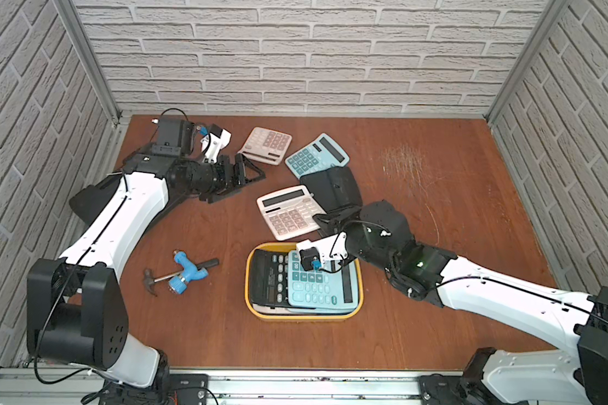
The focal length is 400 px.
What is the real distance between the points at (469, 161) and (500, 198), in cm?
13.7
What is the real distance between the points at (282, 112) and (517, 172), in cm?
71.8
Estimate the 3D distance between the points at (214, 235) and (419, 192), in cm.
54.9
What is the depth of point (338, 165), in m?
1.071
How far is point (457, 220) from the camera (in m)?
1.007
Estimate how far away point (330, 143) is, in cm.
111.3
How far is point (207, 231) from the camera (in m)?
0.983
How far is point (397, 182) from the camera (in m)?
1.079
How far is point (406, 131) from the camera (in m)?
1.195
